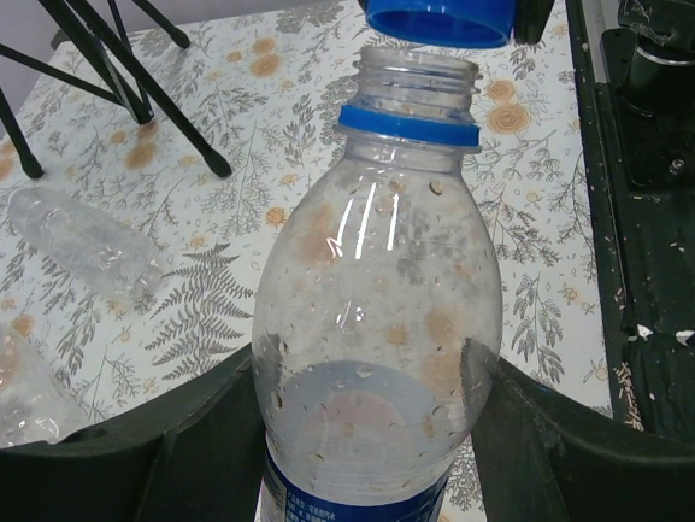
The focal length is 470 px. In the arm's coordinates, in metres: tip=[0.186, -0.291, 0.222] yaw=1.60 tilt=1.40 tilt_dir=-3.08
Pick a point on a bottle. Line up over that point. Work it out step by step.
Bottle: at (373, 300)
Going straight down, the gripper lands at: (371, 349)
Offset right in the image: about 0.013 m
Offset up in the image: about -0.014 m (measured in the arm's xy plane; from this camera angle, the point appears above the landing spot)
Image right, in the arm's axes = (cos(yaw), sin(yaw)) = (cos(1.60), sin(1.60)) = (-0.029, 1.000)
Image up, in the arm's axes = (-sin(yaw), cos(yaw)) = (-1.000, -0.029)
Move = offset right * image right + offset up * image up = 0.013 * (-0.029, 1.000) + (-0.014) * (-1.000, -0.029) = (0.014, 0.013) m
Target = tip + move = (0.186, -0.291) + (0.014, 0.013) = (0.200, -0.278) m
Length of the move = sqrt(0.014^2 + 0.013^2) = 0.019 m
Lined up before moving (within 0.02 m)? 0.019 < 0.02, so yes
